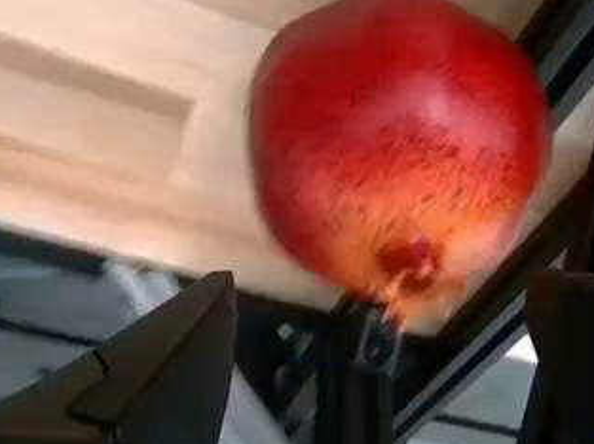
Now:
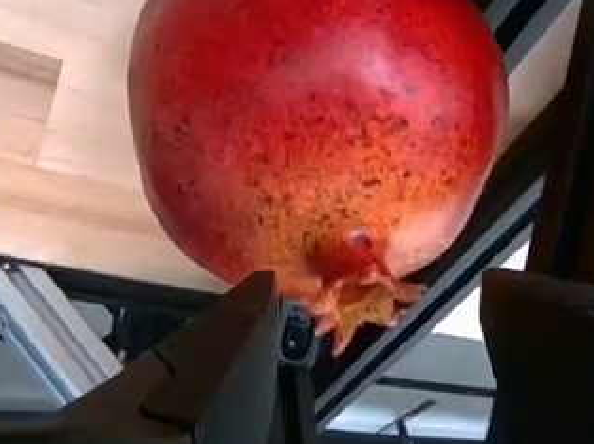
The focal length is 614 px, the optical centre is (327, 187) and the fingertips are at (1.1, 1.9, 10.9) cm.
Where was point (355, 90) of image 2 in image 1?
[417, 124]
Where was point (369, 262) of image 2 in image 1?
[427, 261]
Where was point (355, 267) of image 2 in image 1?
[415, 265]
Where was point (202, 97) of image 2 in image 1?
[301, 127]
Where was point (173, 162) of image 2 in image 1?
[277, 176]
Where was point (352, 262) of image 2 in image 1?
[413, 261]
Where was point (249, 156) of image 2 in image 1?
[335, 174]
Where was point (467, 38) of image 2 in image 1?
[515, 85]
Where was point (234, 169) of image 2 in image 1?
[323, 184]
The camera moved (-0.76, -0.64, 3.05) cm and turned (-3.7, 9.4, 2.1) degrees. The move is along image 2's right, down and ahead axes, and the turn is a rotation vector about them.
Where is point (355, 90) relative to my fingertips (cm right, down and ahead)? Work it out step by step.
In image 1: (417, 124)
Lens distortion: small
Without the rotation = (417, 124) rotated by (3.7, -9.4, -2.1) degrees = (313, 83)
Parallax in x = 313 − 355 = -42 px
Pixels from centre = 313 − 327 = -14 px
Depth = (focal length × move right − pixels from centre × move ahead) / parallax = (614 × (-0.76) − (-14) × 3.05) / (-42) = (-466.64 − (-42.7)) / (-42) = -423.94 / (-42) = 10.1 cm
Right of the camera = (x − centre x) × depth / focal length = (355 − 327) × 10.1 / 614 = 0.5 cm
Down from the camera = (y − centre y) × depth / focal length = (90 − 187) × 10.1 / 614 = -1.6 cm
From the fingertips = (right, down, depth) − fingertips = (0.5, -1.6, 10.1) − (1.1, 1.9, 10.9) = (-0.6, -3.5, -0.8) cm
Between the fingers? no
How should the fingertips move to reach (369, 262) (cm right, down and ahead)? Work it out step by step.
In image 1: (427, 261)
Lens distortion: small
Without the rotation = (427, 261) rotated by (3.7, -9.4, -2.1) degrees = (327, 218)
Parallax in y = 218 − 262 = -44 px
Pixels from centre = 218 − 187 = 31 px
Depth = (focal length × move down − pixels from centre × move ahead) / parallax = (614 × (-0.64) − 31 × 3.05) / (-44) = (-392.96 − 94.55) / (-44) = -487.51 / (-44) = 11.1 cm
Right of the camera = (x − centre x) × depth / focal length = (369 − 327) × 11.1 / 614 = 0.8 cm
Down from the camera = (y − centre y) × depth / focal length = (262 − 187) × 11.1 / 614 = 1.4 cm
From the fingertips = (right, down, depth) − fingertips = (0.8, 1.4, 11.1) − (1.1, 1.9, 10.9) = (-0.3, -0.5, 0.2) cm
Between the fingers? yes
